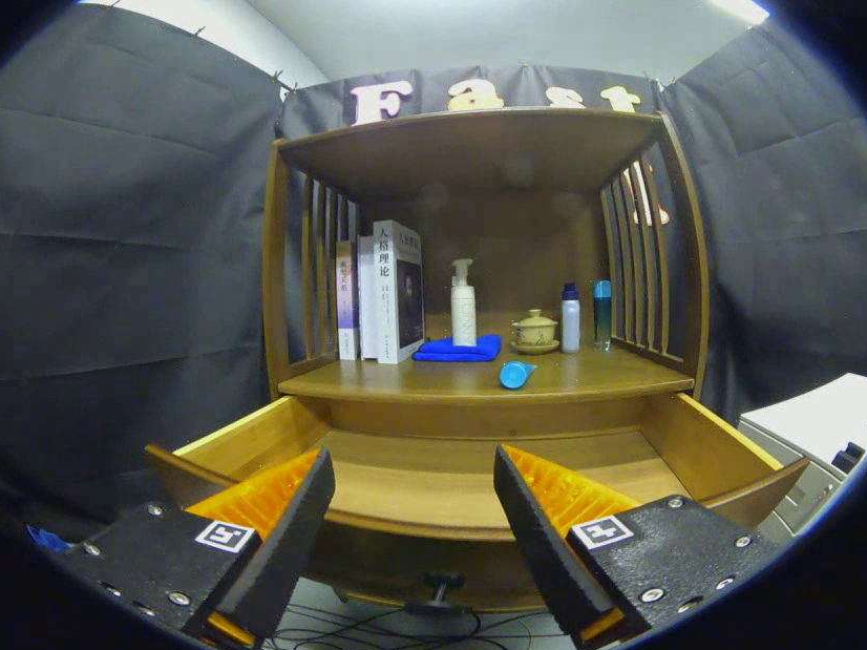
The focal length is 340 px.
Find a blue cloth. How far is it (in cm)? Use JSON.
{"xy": [439, 350], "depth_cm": 59.1}
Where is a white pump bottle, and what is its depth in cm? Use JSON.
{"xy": [463, 292], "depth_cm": 62.6}
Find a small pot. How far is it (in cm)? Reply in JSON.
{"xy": [532, 329], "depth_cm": 57.6}
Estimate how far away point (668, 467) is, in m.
0.284
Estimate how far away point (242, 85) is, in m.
1.068
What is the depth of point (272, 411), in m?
0.395
